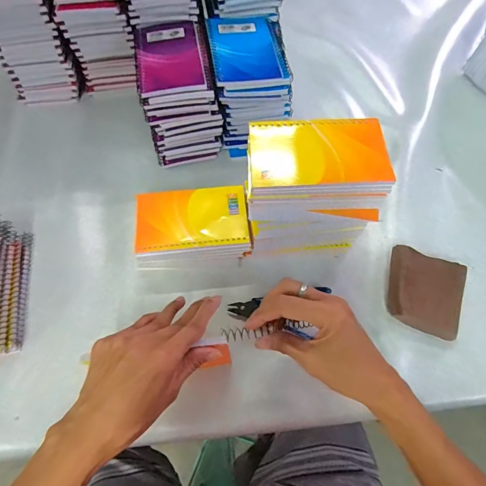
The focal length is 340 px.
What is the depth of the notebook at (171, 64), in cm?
45.0
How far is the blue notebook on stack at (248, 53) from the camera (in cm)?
45.3
